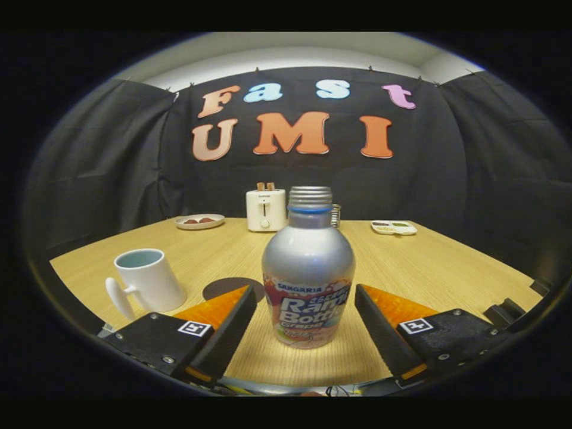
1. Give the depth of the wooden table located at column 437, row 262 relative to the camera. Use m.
Its depth is about 0.342 m.
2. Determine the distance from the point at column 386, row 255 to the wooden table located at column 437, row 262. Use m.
approx 0.140 m
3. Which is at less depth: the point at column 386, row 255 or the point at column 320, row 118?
Looks like the point at column 386, row 255.
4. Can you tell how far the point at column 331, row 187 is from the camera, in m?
Approximately 0.890 m.
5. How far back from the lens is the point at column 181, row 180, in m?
I'd say 1.029 m.
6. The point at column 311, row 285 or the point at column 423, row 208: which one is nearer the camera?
I'd say the point at column 311, row 285.
